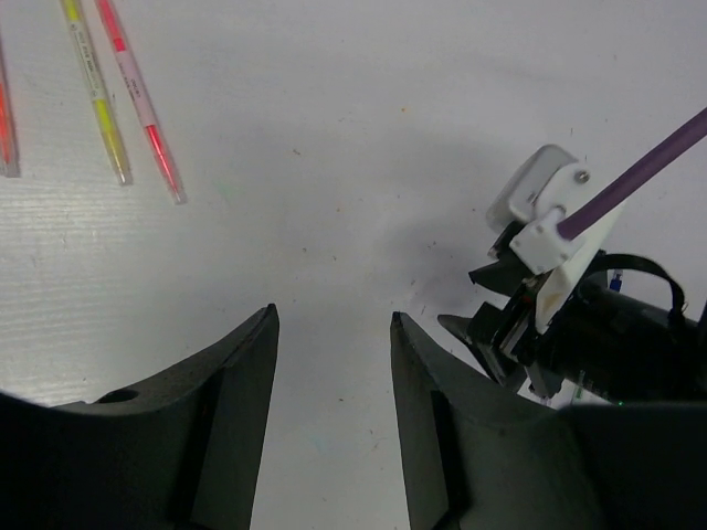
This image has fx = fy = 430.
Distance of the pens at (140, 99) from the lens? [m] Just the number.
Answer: 0.283
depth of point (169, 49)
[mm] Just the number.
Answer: 293
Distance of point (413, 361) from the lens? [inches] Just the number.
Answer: 3.9
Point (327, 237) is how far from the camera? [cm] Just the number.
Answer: 34.7
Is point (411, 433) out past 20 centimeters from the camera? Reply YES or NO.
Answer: NO.
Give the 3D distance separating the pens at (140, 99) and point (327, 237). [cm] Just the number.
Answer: 16.1
